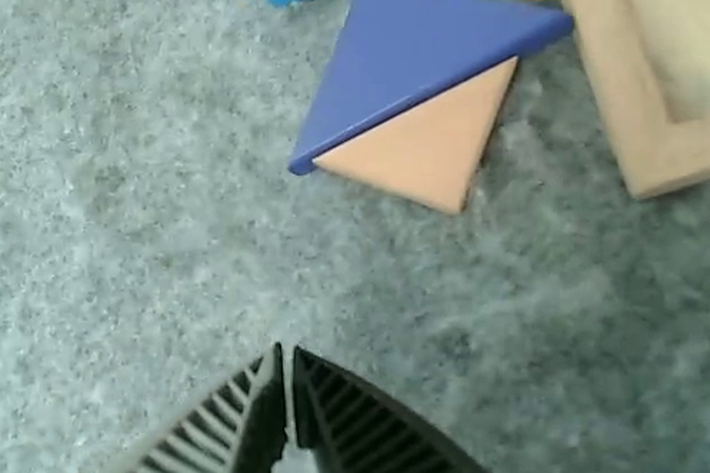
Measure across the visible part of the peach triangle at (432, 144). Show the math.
Real size ≈ 2.3 cm
Edge pixels: (414, 108), (464, 204)
Size in pixels = √((464 - 414)² + (204 - 108)²) = 108 px
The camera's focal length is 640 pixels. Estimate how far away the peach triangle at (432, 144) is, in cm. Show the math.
Depth = focal length · real size / size in pixels = 640 · 2.3 / 108 = 13.6 cm
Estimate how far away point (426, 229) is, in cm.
14.3
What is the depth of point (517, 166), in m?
0.136
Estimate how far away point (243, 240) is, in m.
0.160
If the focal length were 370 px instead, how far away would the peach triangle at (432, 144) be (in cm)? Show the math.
Depth = focal length · real size / size in pixels = 370 · 2.3 / 108 = 7.9 cm
